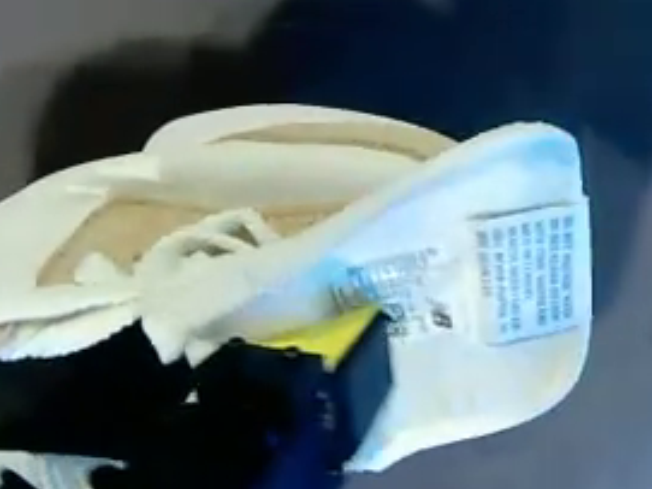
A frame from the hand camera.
- depth of pixel <458, 44>: 158 mm
- nearer the camera, pixel <631, 386> or pixel <282, 34>: pixel <282, 34>
- depth of pixel <612, 263>: 183 mm
- pixel <227, 10> vs pixel <487, 473> farther: pixel <487, 473>
- dist pixel <458, 44> to pixel <227, 10>: 81 mm
- viewer distance to pixel <429, 46>: 159 mm
